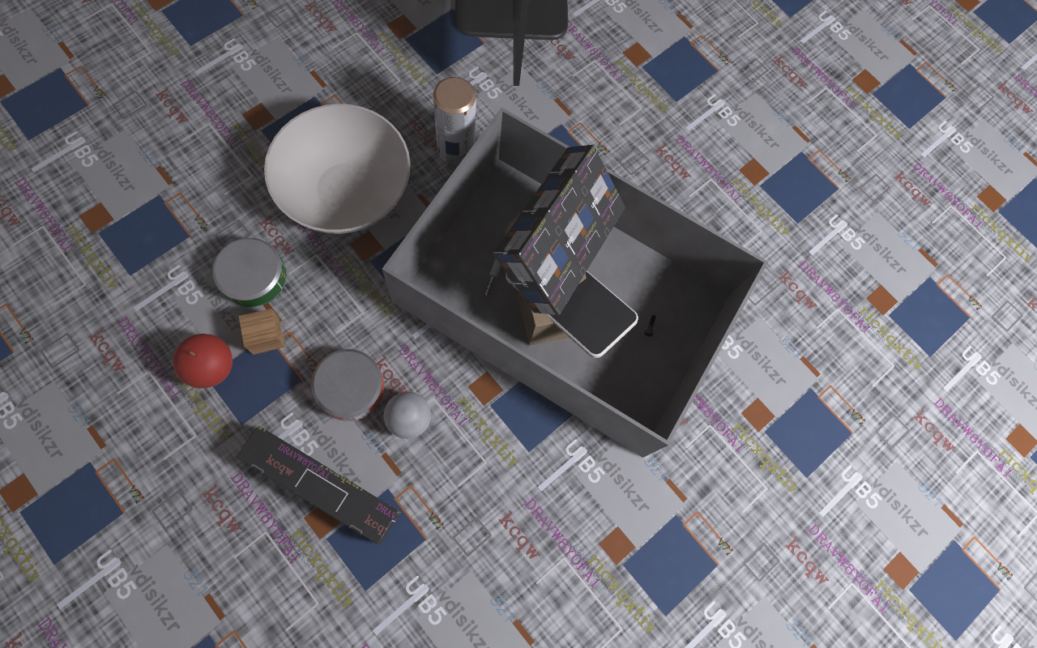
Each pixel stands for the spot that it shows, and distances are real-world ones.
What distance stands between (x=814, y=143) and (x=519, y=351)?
1.912 ft

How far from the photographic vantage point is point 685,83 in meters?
1.071

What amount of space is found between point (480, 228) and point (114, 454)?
53.2cm

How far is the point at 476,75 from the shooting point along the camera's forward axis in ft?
3.443

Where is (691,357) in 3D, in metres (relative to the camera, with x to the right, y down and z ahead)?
(0.228, 0.044, 0.942)

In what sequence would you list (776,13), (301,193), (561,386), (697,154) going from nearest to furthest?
(561,386)
(301,193)
(697,154)
(776,13)

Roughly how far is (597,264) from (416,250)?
24.9 centimetres

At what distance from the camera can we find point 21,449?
33.60 inches

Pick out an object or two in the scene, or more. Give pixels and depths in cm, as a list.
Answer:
- plug (492, 276): 94.7 cm
- can (249, 272): 90.1 cm

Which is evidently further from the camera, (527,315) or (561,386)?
(527,315)

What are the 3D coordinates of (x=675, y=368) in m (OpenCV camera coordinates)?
(0.205, 0.058, 0.937)

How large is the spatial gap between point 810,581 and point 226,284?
808 mm

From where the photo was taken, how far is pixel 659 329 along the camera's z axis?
0.951 m

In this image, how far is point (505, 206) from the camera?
0.987 metres

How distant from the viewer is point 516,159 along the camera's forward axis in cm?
98.1

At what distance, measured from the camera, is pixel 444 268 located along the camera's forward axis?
955mm

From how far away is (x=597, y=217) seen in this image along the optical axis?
33.36 inches

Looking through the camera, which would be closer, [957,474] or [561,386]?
[561,386]
